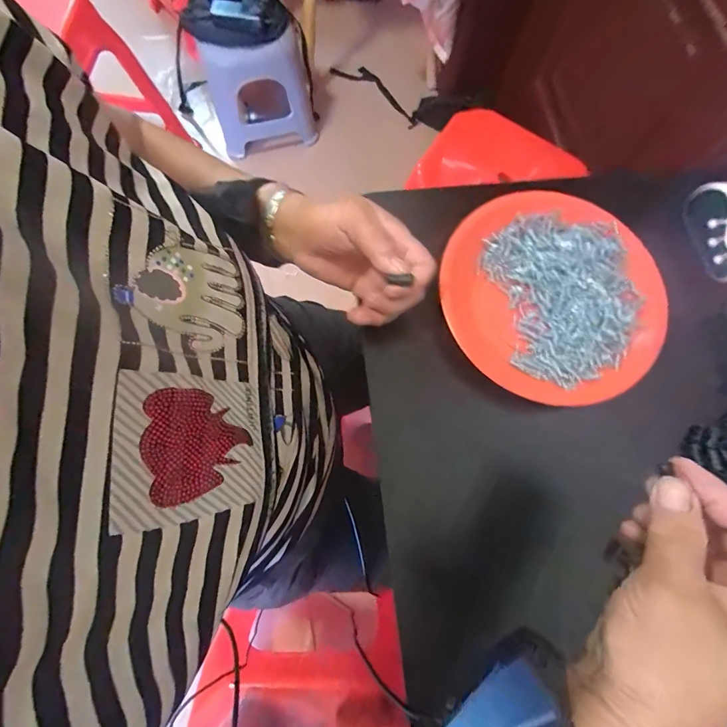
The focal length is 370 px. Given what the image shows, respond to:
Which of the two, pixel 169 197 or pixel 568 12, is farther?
pixel 568 12

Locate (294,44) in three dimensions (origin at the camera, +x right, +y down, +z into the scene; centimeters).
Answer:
(-19.4, -89.2, 103.7)

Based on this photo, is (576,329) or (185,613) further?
(576,329)

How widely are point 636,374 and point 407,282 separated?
21.2 centimetres

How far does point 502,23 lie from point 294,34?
2.117 feet

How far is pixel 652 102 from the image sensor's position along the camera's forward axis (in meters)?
0.94

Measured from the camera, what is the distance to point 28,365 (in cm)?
15.2

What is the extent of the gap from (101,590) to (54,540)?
2.9cm

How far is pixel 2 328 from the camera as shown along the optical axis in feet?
0.48

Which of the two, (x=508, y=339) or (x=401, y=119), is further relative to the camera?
(x=401, y=119)

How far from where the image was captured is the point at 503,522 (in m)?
0.37

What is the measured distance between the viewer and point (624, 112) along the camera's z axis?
102.9cm

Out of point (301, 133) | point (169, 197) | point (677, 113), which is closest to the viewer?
point (169, 197)

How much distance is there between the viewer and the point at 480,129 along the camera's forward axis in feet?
2.61

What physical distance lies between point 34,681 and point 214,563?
0.255 ft

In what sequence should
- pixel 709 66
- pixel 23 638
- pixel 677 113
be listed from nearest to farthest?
pixel 23 638 < pixel 709 66 < pixel 677 113

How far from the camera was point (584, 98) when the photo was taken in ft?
3.58

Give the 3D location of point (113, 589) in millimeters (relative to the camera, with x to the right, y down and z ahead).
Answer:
(-108, 98, 161)

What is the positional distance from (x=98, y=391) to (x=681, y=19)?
1.16 metres

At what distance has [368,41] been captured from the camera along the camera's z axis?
1.39 metres

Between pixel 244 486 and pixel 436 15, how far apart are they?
4.363 ft

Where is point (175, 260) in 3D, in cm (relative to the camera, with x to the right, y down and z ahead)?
(-10.8, -5.9, 21.3)

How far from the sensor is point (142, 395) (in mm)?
184
